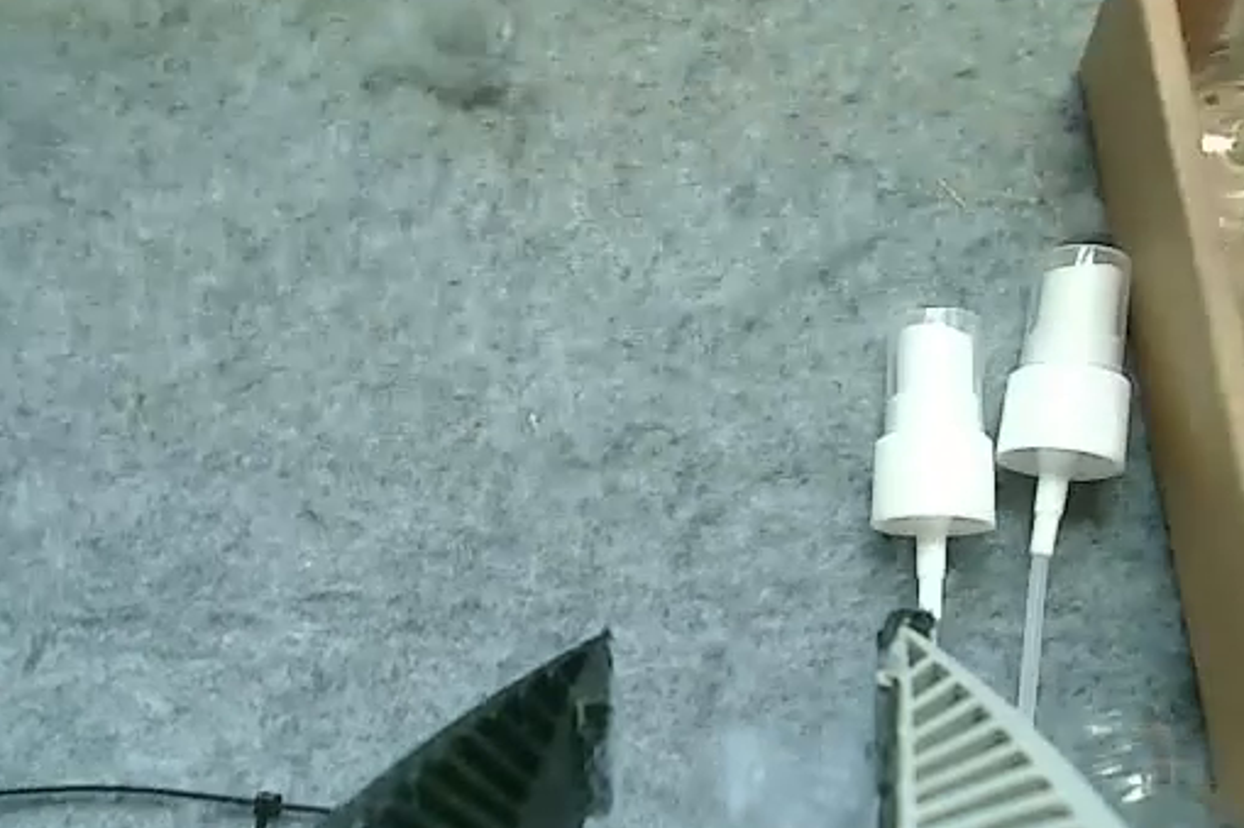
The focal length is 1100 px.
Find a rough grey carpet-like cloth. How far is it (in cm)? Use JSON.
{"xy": [367, 326], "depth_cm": 23.8}
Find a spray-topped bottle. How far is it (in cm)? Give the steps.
Pixel: (932, 492)
Edge pixels: (933, 308), (933, 614)
Apparent size = 614 - 308 = 306 px
Actual size: about 5.8 cm
Distance from the camera = focal length * actual size / apparent size = 1100 * 5.8 / 306 = 20.8 cm
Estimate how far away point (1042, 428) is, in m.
0.20
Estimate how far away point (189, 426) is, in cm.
24.0
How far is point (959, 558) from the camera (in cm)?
21.8
